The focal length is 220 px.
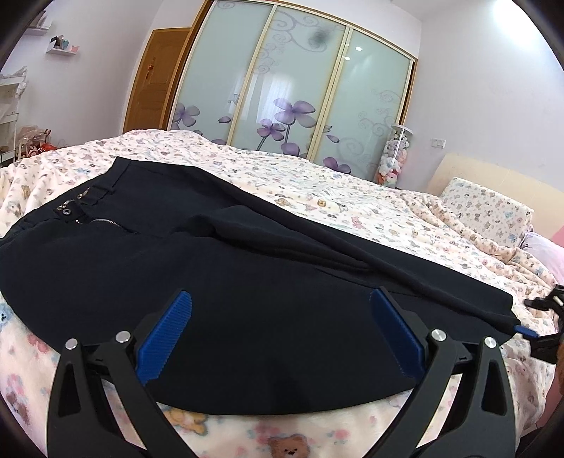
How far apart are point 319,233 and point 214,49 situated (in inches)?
96.36

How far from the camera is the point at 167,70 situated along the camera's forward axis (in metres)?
2.020

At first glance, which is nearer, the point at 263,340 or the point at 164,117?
the point at 263,340

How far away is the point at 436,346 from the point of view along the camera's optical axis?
55 mm

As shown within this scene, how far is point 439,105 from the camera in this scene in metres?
1.415

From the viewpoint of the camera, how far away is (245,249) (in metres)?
0.253

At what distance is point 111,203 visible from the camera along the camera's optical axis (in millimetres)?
268

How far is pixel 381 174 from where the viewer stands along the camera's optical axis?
2002 mm

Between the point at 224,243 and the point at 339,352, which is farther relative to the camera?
the point at 224,243

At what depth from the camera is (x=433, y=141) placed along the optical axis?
1.517 meters

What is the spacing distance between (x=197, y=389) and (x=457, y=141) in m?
2.039

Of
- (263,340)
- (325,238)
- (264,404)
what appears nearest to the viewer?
(264,404)

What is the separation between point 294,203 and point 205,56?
2275 mm

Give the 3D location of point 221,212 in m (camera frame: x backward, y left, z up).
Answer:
(-0.266, 0.076, 0.022)

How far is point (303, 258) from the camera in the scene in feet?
0.905

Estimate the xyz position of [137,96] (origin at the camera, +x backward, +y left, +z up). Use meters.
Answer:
(-2.160, 2.086, 1.943)

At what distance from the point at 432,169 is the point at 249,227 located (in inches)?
76.04

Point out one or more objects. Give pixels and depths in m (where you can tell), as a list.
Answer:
- wooden door [155, 77]: 2.072 m
- cream bear-print cover [353, 197]
- pillow [486, 211]
